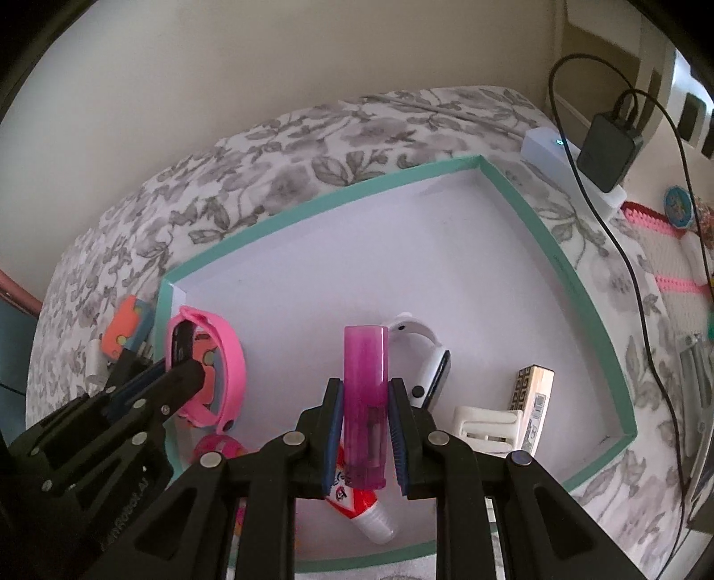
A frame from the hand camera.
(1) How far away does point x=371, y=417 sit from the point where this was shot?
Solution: 113 millimetres
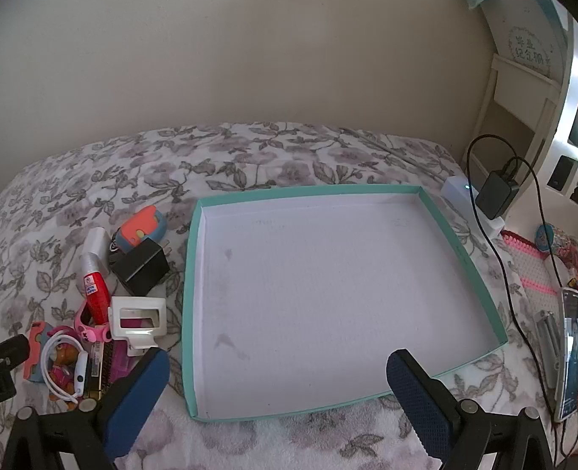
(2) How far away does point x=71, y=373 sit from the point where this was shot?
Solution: 146 millimetres
